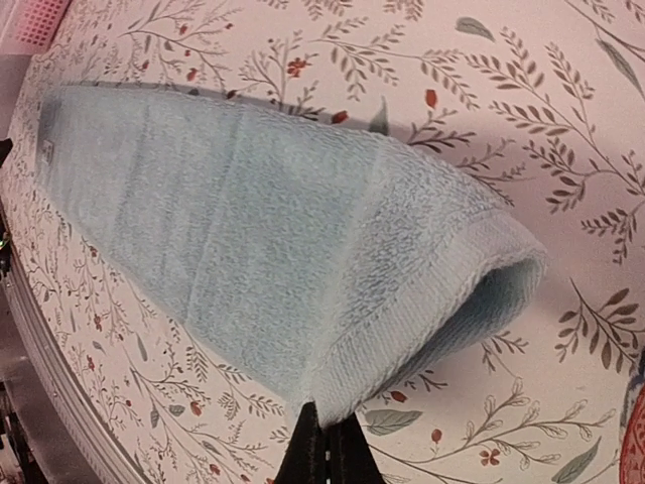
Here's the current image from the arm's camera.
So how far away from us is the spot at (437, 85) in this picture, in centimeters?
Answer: About 15.6 cm.
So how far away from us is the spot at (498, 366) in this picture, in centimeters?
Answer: About 14.3 cm.
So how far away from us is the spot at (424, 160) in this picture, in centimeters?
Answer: About 14.1 cm.
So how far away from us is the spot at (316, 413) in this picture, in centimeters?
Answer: About 8.3 cm.
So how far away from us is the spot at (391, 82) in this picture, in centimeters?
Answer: About 16.6 cm.
